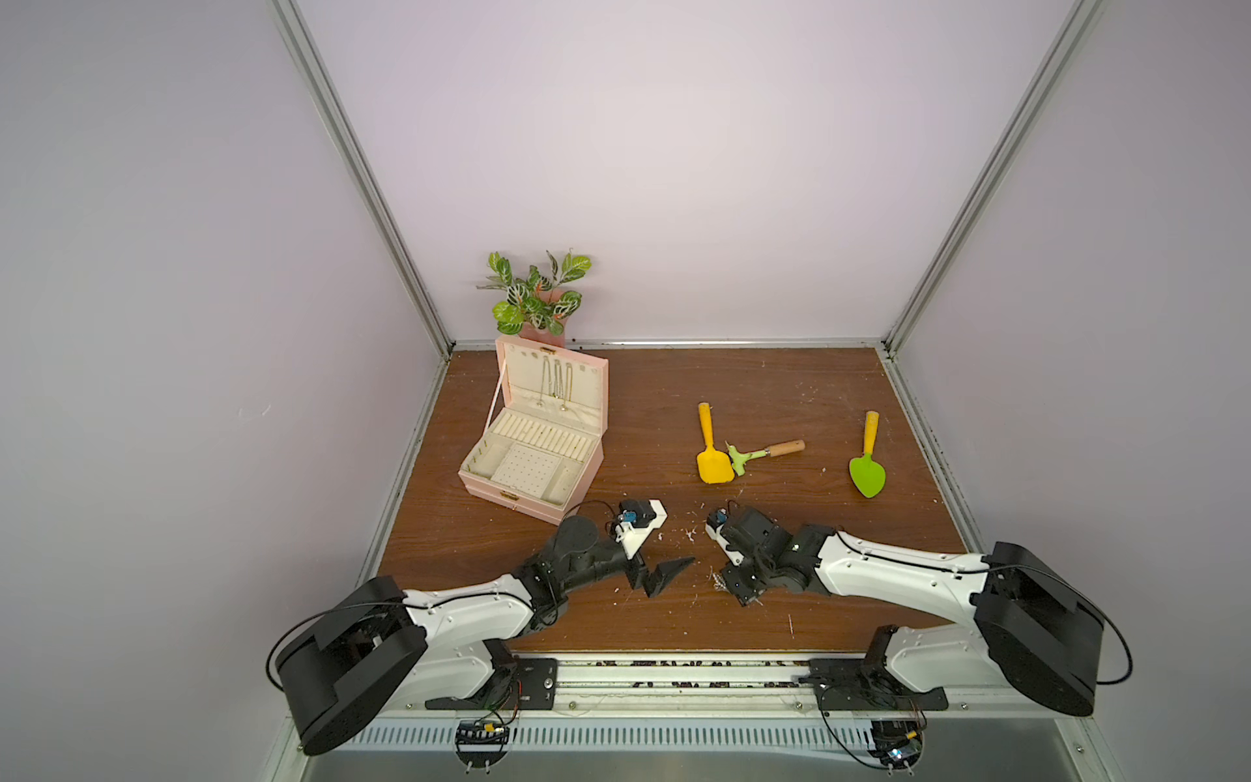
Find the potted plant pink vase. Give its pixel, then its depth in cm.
(535, 308), 90.6 cm
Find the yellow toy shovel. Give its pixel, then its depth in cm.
(714, 466), 99.8 cm
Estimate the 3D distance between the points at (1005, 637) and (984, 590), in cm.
4.3
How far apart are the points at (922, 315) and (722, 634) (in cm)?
88.2
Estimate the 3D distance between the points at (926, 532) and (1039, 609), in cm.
50.2
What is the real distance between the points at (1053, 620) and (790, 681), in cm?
43.5
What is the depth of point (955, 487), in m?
1.028
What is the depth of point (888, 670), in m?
0.626
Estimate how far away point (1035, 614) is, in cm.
46.0
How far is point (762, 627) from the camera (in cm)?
80.7
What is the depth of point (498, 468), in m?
0.923
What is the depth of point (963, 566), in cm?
47.6
